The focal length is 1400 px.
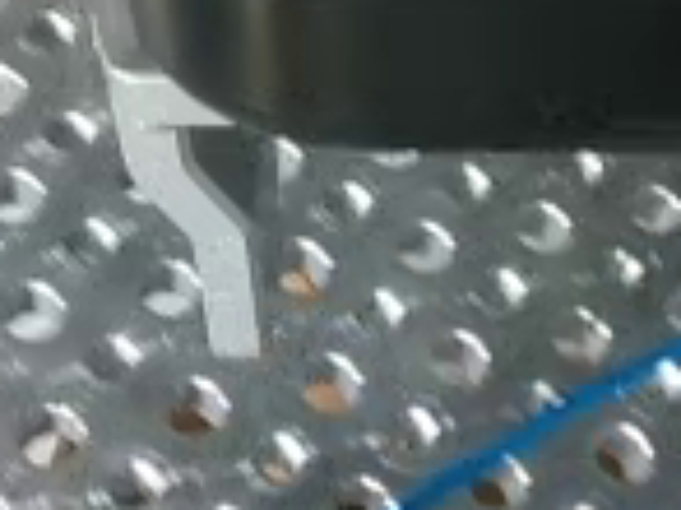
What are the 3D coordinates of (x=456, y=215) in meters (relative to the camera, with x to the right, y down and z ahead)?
(0.019, -0.006, 0.224)

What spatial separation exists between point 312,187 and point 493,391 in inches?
1.72

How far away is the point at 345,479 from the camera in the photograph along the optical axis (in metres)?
0.20

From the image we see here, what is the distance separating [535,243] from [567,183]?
0.53 inches

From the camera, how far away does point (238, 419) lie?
0.668 feet

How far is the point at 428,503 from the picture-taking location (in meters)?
0.20

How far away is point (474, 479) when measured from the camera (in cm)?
20.3

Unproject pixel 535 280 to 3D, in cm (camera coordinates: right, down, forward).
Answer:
(3.1, 0.4, 22.0)

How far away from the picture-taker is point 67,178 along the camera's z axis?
219 mm

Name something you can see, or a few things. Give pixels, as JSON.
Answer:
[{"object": "blue cable", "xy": [511, 442]}]

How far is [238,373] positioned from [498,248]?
46 millimetres

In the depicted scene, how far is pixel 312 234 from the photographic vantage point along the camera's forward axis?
0.720 feet

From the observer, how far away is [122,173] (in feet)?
0.72

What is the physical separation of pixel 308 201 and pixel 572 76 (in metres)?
0.14

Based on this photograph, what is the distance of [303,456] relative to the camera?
20.2 centimetres
